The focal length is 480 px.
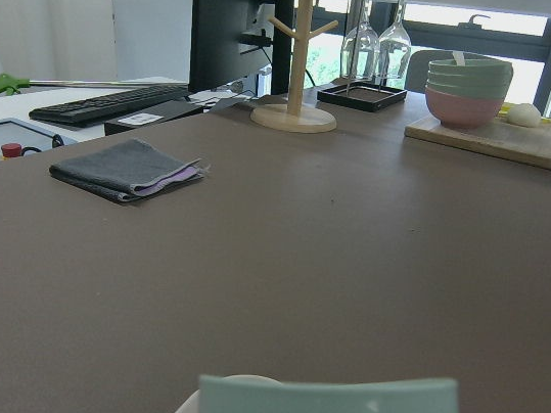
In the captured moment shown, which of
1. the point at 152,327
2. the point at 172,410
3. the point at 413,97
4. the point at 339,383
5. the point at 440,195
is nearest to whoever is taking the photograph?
the point at 172,410

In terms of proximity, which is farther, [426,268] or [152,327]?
[426,268]

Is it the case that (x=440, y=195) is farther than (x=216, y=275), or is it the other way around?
(x=440, y=195)

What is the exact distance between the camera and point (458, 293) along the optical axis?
0.376 m

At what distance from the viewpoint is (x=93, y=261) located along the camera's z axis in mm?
377

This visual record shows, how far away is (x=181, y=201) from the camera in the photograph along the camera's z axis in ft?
1.610

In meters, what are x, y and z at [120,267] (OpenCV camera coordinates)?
(-0.121, 0.048, 0.372)

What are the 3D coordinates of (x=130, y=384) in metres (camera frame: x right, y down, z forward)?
(-0.081, 0.100, 0.264)

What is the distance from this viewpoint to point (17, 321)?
30.5 centimetres

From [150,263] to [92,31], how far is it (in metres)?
2.267

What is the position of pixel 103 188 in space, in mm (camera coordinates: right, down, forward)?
(-175, -18, 488)

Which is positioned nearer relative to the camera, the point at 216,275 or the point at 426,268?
the point at 216,275

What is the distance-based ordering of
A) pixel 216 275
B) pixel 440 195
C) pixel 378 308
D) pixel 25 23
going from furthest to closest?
pixel 25 23, pixel 440 195, pixel 216 275, pixel 378 308

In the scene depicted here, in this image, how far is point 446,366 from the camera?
0.977ft

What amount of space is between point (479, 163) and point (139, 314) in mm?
563

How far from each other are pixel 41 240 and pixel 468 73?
65.9 cm

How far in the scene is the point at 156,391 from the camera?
262mm

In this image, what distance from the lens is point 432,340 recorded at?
0.320 metres

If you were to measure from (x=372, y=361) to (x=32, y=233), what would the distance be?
0.986 feet

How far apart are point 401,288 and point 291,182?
22.8cm

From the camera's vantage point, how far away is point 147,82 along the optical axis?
1.471 m

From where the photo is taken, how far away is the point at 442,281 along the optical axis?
1.279 feet

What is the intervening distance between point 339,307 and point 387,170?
329 millimetres
